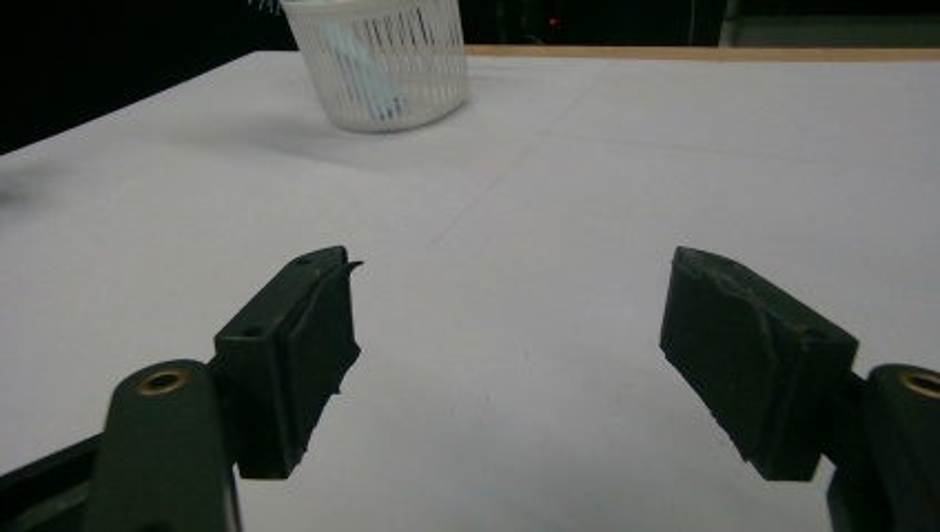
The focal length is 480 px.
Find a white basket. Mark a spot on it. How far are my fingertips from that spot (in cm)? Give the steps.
Where the fingertips would meet: at (507, 294), depth ≈ 11.2 cm
White basket: at (382, 52), depth ≈ 32.5 cm
Forward = object depth − fingertip depth = 32.5 − 11.2 = 21.3 cm
Right of the fingertips ≈ -6.8 cm
Down from the fingertips ≈ -15.1 cm
Distance = √(forward² + right² + down²) = √(21.3² + (-6.8)² + (-15.1)²) = 27.0 cm
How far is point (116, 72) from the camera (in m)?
0.662
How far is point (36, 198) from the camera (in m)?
0.372
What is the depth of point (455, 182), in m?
0.289
